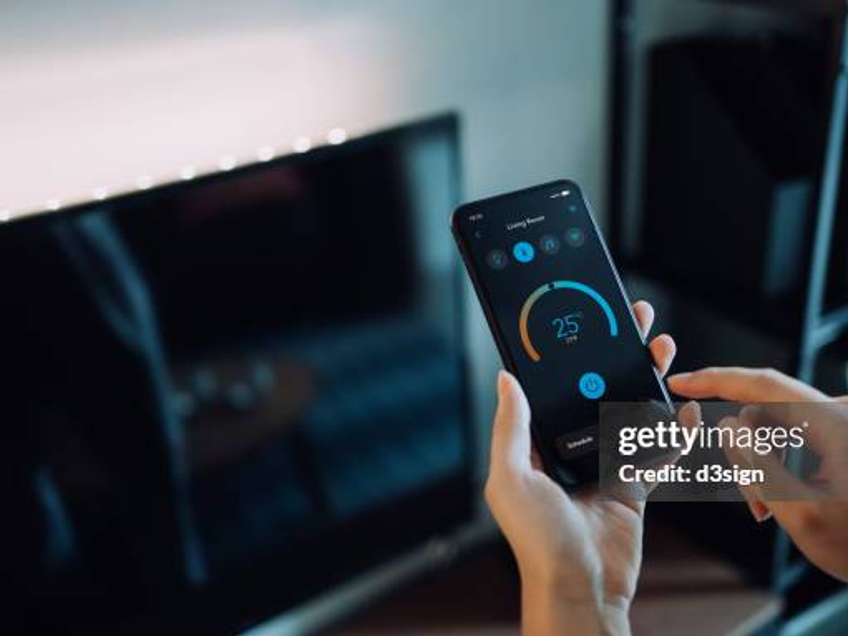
(1) Give an estimate of the distance between the smartphone seen at x=558, y=318 and the spot at pixel x=372, y=264. [mm] A rough figure will do.
Solution: 221 millimeters
(2) What distance is the smartphone seen at x=558, y=318 from the camera at? [mm] A rough figure will do.
Solution: 723 millimeters
(3) For the spot at pixel x=294, y=422 and the spot at pixel x=835, y=517, which is farther from the camera?
Solution: the spot at pixel x=294, y=422
(4) Under 1700 millimeters from the camera, the spot at pixel x=372, y=264? True or false?
Solution: true
